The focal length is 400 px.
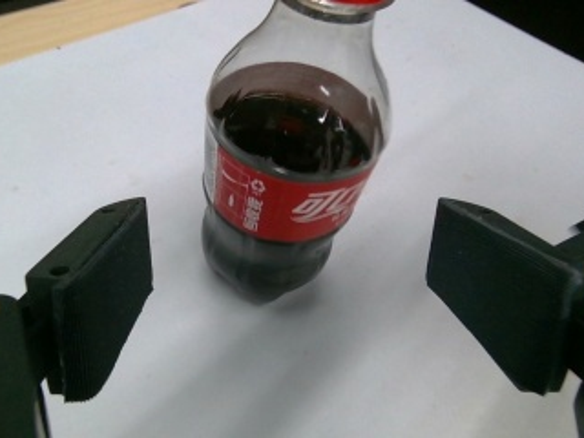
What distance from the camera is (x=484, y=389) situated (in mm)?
196

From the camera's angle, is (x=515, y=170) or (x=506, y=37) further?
(x=506, y=37)

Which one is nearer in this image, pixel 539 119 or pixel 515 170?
pixel 515 170

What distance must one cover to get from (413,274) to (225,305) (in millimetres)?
107

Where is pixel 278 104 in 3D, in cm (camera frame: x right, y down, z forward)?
(-0.4, -3.5, 12.1)

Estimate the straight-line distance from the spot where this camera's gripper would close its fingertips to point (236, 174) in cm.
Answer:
3.4

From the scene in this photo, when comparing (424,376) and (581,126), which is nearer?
(424,376)

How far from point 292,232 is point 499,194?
0.646ft

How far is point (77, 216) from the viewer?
204 millimetres

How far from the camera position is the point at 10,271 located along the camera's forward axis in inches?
7.07

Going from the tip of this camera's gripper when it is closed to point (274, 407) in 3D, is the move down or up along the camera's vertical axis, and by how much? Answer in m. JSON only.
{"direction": "down", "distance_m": 0.076}

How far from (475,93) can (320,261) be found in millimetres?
250

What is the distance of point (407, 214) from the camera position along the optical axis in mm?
252

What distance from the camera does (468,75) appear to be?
36.5 centimetres

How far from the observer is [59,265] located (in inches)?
2.64

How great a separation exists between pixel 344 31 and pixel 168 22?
0.875 ft

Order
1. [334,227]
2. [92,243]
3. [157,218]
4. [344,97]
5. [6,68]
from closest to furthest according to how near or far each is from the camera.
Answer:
1. [92,243]
2. [344,97]
3. [334,227]
4. [157,218]
5. [6,68]

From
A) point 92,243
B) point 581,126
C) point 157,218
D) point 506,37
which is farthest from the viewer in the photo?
point 506,37

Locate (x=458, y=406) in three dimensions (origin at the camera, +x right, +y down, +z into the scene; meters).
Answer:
(0.077, 0.087, 0.189)

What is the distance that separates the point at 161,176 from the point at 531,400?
227 millimetres

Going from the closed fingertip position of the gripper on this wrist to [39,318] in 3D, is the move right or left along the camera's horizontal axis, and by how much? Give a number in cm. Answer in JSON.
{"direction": "left", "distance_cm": 4.5}

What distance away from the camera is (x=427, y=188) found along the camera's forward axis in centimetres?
26.9

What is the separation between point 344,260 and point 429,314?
0.053 metres

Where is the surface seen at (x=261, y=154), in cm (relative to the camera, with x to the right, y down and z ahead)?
(-1.0, -2.0, 12.3)

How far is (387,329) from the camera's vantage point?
0.204m

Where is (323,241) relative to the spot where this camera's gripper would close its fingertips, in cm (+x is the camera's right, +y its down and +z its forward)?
(1.0, 0.3, 4.9)

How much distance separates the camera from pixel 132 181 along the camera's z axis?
0.224m
